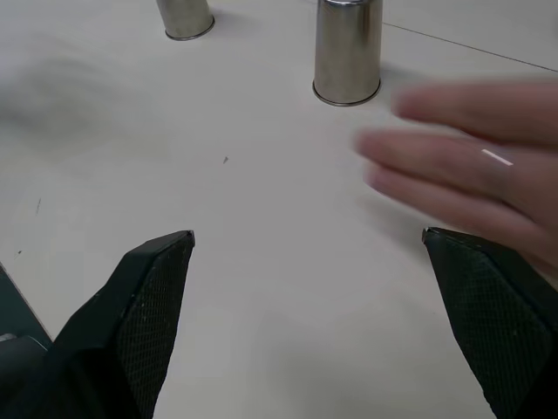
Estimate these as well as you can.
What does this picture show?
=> It shows an open gripper over a pale surface, with metallic cylinders and a person's blurred hand nearby.
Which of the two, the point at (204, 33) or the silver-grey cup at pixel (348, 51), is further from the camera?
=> The point at (204, 33).
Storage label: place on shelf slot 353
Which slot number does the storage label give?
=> Slot 353
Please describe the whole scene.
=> Two shiny metal cylinders stand on a pale, slightly marked surface, both cut off by the top of the photo. A blurry human hand reaches in from the right. The dark jaws of a gripper show at the lower left and lower right.
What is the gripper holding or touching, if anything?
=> The gripper doesn't appear to be holding anything.
